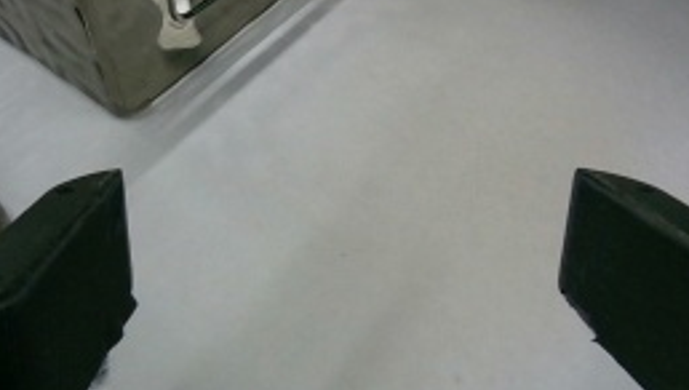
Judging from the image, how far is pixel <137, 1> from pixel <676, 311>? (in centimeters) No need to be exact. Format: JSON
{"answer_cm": 19}
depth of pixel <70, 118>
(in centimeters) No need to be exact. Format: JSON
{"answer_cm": 24}
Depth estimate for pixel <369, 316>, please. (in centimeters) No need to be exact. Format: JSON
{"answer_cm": 20}
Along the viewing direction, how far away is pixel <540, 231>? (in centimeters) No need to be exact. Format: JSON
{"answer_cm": 23}
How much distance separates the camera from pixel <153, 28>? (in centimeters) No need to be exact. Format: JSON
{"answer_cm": 22}
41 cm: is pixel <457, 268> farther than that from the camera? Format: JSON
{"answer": false}
